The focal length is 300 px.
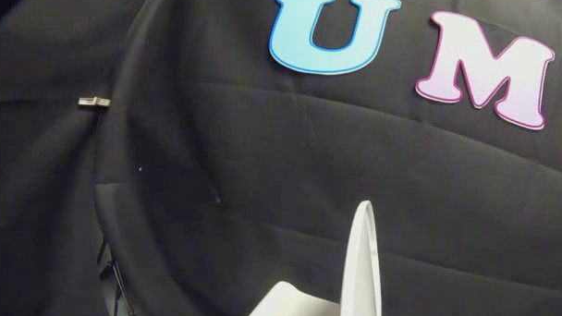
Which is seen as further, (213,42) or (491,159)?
(213,42)

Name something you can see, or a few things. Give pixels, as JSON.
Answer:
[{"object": "white toilet lid", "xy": [362, 276]}]

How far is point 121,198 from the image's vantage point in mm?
940

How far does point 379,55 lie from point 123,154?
2.859ft

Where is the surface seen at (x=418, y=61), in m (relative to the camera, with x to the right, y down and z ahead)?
(0.332, -0.313, 0.694)

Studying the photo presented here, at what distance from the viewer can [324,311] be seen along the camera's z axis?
45.9cm

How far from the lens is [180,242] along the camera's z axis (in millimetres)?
998

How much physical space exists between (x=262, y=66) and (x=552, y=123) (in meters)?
0.838

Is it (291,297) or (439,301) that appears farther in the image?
(439,301)

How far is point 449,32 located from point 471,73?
0.150m

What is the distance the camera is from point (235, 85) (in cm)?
85.3

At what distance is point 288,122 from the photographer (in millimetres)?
819

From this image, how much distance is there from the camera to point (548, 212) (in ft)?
1.916

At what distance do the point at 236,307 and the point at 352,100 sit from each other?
907 millimetres

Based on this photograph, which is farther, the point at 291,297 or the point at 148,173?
the point at 148,173

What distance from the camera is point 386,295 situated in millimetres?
784

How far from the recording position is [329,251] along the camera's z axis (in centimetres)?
82.8

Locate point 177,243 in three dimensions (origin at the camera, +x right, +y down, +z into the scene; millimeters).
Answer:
(-396, 325, 1004)
